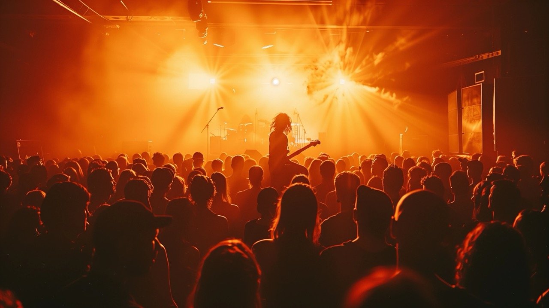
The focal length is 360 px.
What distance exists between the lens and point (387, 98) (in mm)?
17250

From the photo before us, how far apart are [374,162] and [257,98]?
15794 mm

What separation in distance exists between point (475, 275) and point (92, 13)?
40.8 feet

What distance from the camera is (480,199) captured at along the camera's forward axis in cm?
348

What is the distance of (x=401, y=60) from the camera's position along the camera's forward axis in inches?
616

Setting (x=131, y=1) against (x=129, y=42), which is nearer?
(x=131, y=1)

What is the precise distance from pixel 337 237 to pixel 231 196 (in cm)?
282

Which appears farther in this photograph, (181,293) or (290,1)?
(290,1)

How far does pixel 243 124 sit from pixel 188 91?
479cm

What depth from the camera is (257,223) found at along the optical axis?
3.26m

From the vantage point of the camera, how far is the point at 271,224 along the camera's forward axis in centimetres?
318

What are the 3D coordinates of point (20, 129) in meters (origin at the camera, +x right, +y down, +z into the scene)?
(-10.32, -0.98, 14.48)

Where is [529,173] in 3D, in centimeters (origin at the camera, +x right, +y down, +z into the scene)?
(392, 30, 546)

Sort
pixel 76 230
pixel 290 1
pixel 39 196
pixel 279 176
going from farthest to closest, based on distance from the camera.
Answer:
pixel 290 1 > pixel 279 176 > pixel 39 196 > pixel 76 230

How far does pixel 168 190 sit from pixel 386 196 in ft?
10.5

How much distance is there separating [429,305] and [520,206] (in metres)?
2.99

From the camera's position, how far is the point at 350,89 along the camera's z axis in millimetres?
18125

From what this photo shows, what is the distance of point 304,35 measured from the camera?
13.7m

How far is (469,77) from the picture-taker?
1383cm

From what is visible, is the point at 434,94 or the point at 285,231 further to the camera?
the point at 434,94

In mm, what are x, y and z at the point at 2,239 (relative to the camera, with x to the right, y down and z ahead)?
(-1820, 571, 2381)

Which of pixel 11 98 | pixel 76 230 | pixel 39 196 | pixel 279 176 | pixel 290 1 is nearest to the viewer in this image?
pixel 76 230

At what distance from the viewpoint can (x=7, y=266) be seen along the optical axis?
7.34 feet
